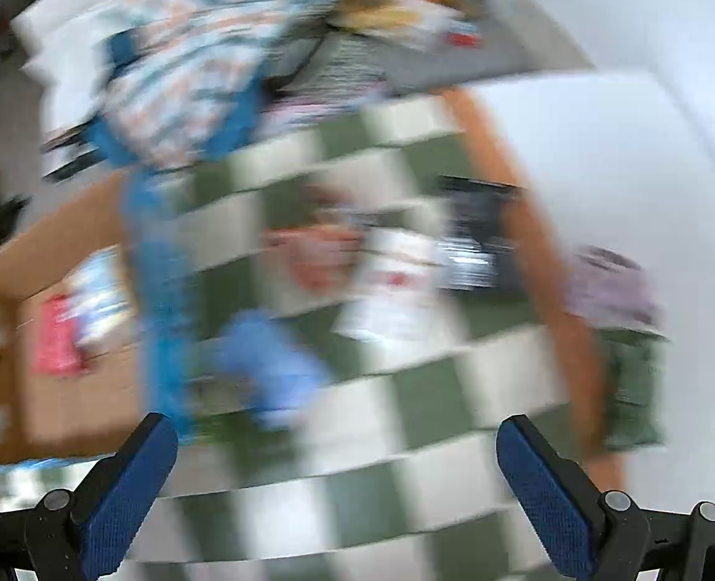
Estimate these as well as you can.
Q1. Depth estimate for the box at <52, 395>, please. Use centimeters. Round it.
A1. 35 centimeters

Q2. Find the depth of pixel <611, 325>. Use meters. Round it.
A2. 0.32 meters

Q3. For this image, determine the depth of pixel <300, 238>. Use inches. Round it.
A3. 13 inches

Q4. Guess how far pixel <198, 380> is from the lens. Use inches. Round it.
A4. 13 inches

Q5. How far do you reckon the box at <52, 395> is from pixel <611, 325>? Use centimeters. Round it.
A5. 63 centimeters

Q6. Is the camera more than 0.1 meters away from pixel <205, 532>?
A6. yes

